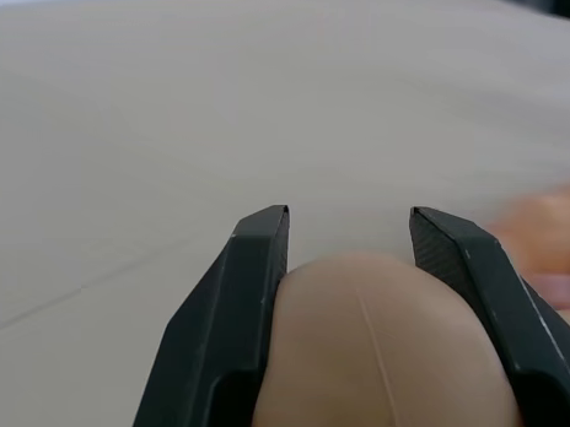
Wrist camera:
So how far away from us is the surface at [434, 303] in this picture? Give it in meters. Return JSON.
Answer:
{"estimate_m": 0.065}
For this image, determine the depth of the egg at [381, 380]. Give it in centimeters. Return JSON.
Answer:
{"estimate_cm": 5.8}
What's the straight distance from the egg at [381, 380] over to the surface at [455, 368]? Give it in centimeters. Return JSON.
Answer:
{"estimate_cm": 0.9}
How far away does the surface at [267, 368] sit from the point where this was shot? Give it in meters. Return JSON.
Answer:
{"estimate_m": 0.062}
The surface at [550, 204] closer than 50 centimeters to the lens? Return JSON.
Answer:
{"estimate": true}
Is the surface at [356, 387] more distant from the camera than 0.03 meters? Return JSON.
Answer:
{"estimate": true}
